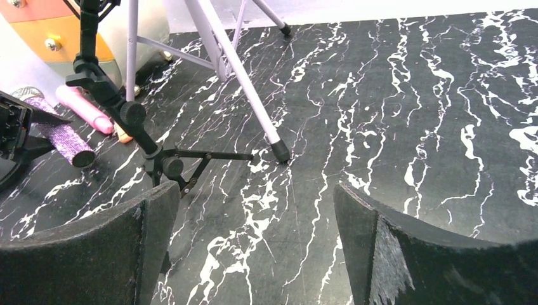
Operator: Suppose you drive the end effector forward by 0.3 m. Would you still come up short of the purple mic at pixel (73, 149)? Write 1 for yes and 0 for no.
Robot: 0
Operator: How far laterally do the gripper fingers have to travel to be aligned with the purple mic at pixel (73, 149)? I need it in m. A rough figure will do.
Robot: Left 0.29 m.
